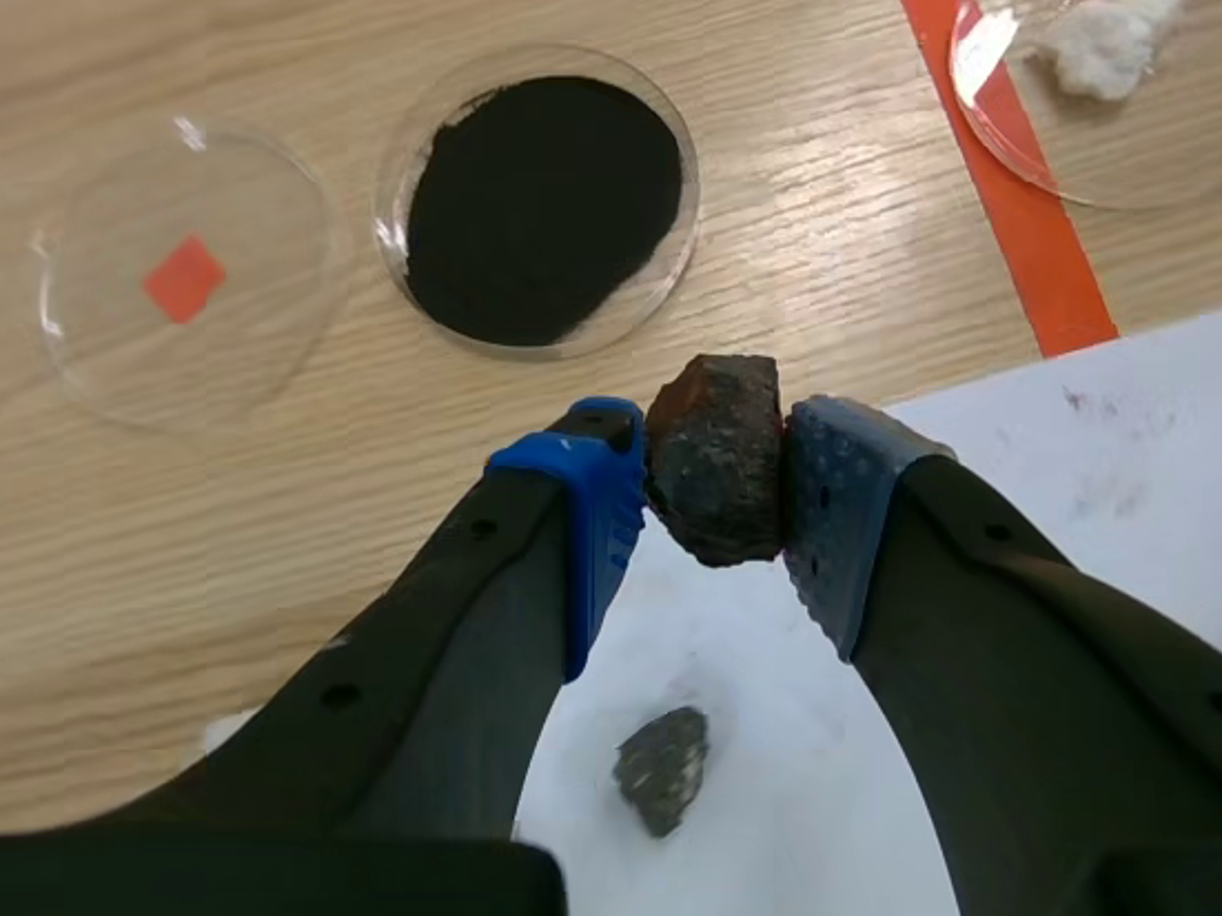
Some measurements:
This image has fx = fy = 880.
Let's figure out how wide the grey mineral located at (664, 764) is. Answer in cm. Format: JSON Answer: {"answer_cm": 2.2}
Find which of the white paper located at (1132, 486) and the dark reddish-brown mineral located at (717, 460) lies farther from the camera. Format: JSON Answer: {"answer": "white paper"}
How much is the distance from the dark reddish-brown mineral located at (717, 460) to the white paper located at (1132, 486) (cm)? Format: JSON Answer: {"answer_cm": 13.6}
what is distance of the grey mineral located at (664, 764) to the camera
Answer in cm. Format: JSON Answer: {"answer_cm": 19.2}
